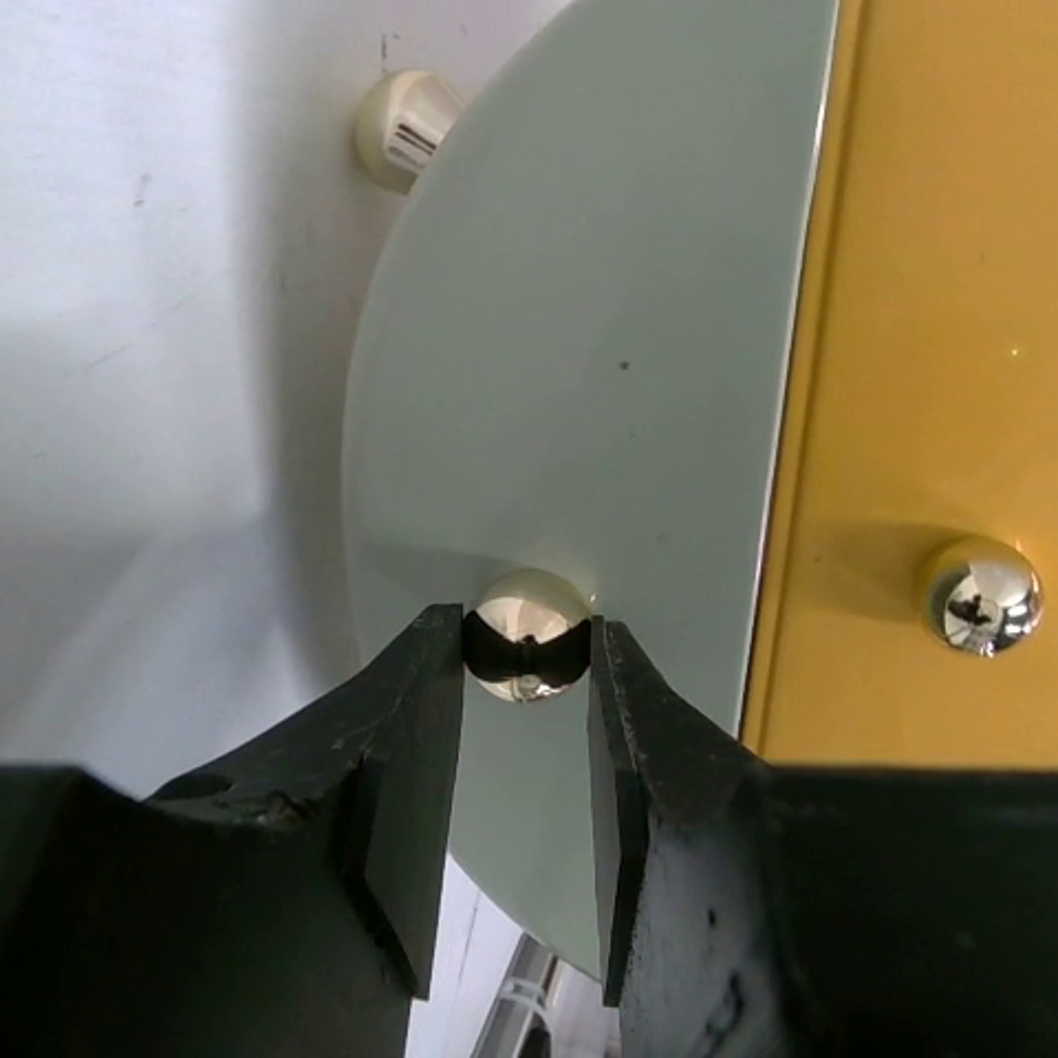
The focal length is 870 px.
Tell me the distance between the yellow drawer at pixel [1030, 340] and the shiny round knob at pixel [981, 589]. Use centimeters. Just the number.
4.5

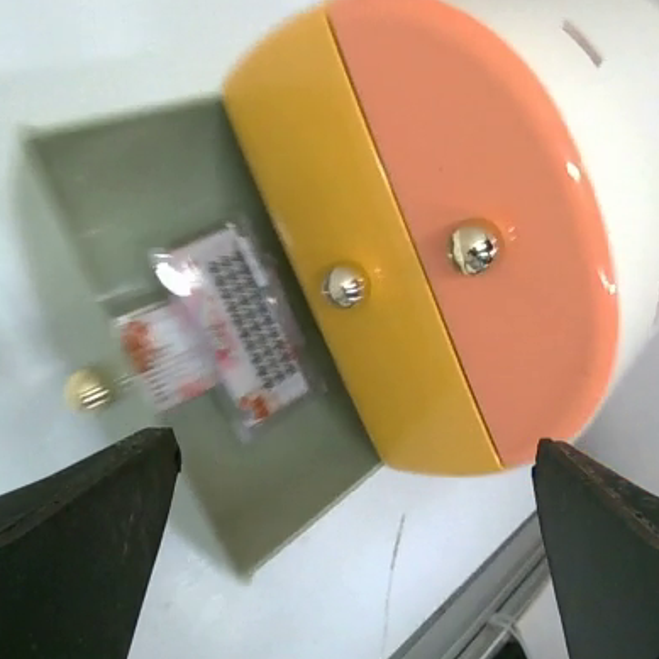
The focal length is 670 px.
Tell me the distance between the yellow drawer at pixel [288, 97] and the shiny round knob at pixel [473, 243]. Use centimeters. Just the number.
10.7

